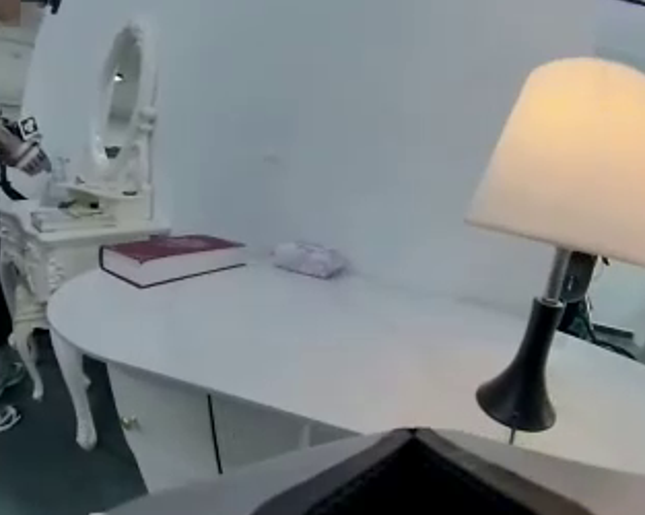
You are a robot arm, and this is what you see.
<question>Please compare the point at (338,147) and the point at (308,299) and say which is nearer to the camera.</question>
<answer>point at (308,299)</answer>
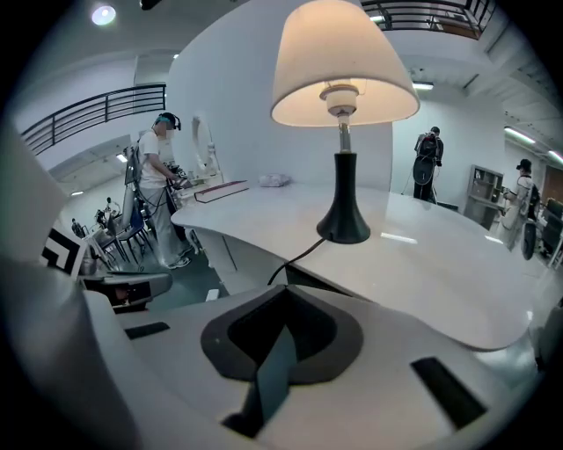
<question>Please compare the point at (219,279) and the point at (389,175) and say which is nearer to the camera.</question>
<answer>point at (389,175)</answer>
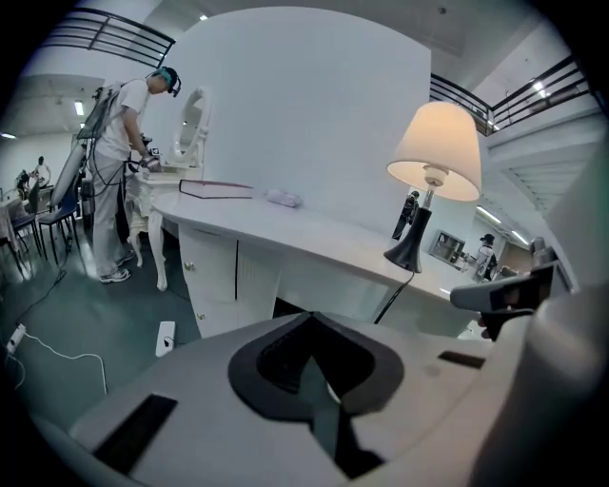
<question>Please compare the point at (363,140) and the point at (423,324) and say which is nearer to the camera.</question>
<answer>point at (423,324)</answer>
